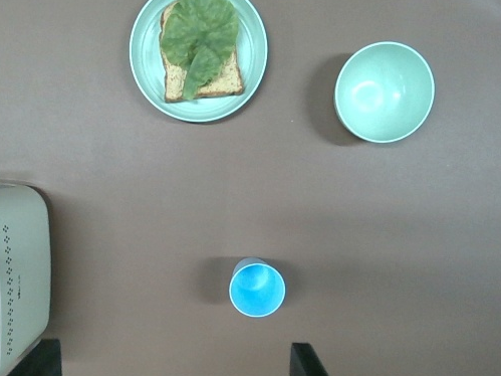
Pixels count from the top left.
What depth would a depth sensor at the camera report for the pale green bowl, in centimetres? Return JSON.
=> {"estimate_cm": 57.2}
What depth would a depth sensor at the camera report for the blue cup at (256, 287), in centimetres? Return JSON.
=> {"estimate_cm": 61.2}
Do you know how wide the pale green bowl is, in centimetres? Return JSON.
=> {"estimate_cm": 13.4}
